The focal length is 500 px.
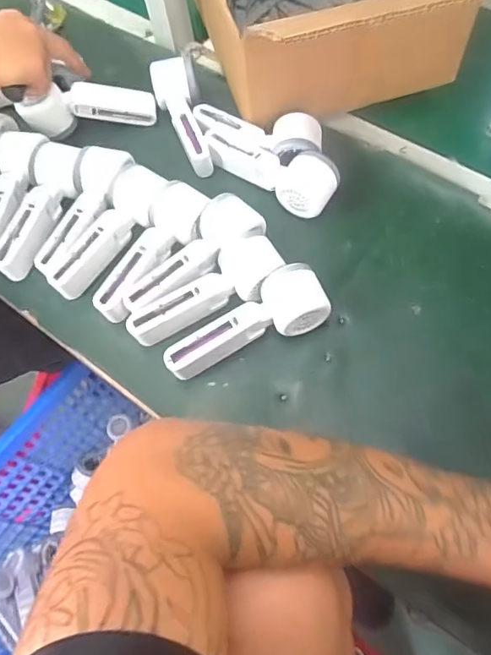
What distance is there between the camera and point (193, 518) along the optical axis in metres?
0.26

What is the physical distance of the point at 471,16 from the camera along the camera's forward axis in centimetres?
53.3

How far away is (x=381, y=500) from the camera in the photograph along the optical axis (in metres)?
0.29

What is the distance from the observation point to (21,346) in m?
0.81

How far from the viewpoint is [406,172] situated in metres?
0.58

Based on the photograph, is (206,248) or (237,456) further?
(206,248)

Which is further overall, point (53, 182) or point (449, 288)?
point (53, 182)

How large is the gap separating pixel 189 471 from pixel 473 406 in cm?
32.1

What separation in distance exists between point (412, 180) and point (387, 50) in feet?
0.52

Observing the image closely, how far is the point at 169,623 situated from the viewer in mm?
223

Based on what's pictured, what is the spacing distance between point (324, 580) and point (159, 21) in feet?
2.26

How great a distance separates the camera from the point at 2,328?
2.587ft

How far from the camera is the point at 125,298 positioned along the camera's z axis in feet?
1.66

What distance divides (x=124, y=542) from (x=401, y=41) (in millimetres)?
591

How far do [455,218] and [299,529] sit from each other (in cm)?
40.9

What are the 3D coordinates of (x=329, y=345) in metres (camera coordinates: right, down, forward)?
(0.087, 0.018, 0.505)

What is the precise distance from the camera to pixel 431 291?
0.52 m

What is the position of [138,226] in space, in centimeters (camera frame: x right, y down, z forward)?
(-12.0, -11.5, 56.3)

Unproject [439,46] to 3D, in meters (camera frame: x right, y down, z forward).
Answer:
(0.227, -0.329, 0.557)

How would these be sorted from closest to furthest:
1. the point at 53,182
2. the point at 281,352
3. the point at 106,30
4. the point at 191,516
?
the point at 191,516 < the point at 281,352 < the point at 53,182 < the point at 106,30

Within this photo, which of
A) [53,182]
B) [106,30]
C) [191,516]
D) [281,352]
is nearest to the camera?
[191,516]

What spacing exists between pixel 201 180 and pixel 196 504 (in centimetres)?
44.3

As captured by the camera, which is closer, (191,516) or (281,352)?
(191,516)
